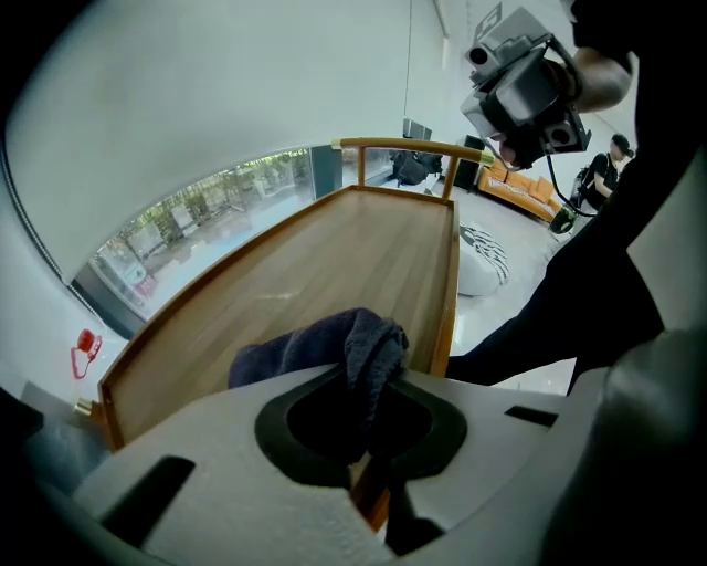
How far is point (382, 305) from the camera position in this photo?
170 millimetres

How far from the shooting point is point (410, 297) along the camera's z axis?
0.17 m

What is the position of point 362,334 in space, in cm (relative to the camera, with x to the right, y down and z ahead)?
(0.6, 3.5, 10.3)

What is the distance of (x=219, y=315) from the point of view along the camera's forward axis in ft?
0.52

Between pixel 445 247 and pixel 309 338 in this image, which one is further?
pixel 445 247

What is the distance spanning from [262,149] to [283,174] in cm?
33.1

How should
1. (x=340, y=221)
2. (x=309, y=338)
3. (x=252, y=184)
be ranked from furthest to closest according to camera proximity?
1. (x=252, y=184)
2. (x=340, y=221)
3. (x=309, y=338)

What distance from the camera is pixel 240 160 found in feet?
0.99

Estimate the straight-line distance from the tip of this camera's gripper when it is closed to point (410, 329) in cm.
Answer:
6.0

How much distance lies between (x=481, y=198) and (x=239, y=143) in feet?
11.62

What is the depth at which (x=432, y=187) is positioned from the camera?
243.4 cm

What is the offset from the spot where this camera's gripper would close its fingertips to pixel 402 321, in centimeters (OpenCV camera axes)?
(4.0, -1.3, 4.6)

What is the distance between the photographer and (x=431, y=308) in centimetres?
16.3

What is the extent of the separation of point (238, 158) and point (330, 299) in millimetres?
412

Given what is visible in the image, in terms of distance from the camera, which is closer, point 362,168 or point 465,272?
point 362,168

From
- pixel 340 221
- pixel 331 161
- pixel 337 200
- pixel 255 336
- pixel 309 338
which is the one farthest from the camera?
pixel 331 161

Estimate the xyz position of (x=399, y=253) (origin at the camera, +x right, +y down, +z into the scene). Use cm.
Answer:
(6.6, -3.7, 23.1)

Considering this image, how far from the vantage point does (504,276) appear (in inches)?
37.19

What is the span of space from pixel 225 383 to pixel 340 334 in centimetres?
11.5

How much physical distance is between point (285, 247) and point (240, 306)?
0.12 m

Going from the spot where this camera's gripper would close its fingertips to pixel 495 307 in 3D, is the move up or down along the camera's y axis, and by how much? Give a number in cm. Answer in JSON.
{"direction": "down", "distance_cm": 13.9}

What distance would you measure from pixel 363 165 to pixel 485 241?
4.169 feet

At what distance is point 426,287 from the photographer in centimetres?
18.4

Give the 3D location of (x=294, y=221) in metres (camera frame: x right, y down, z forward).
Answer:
(-0.114, -0.113, 0.304)

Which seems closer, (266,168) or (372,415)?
(372,415)

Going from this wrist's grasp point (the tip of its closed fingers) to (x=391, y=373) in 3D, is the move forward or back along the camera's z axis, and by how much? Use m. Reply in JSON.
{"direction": "back", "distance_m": 0.023}

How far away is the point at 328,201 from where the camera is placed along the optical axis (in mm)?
373
